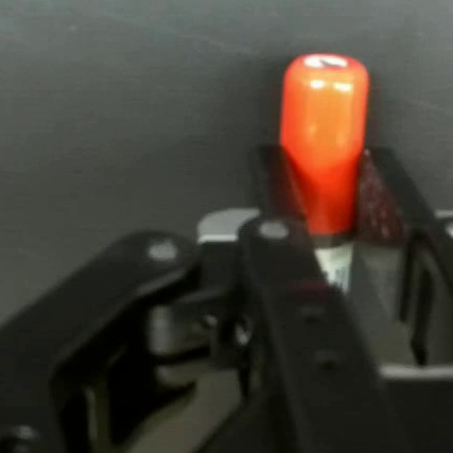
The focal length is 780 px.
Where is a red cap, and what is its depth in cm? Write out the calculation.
Pixel: (327, 114)
Opposite edges: (279, 141), (364, 148)
Size in the image = sqrt((364 - 279)^2 + (148 - 141)^2) = 85 px
Actual size ≈ 1.8 cm
Depth = focal length * actual size / size in the image = 780 * 1.8 / 85 = 16.5 cm
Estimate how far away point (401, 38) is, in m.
0.174
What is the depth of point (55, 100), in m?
0.180
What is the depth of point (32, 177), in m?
0.186
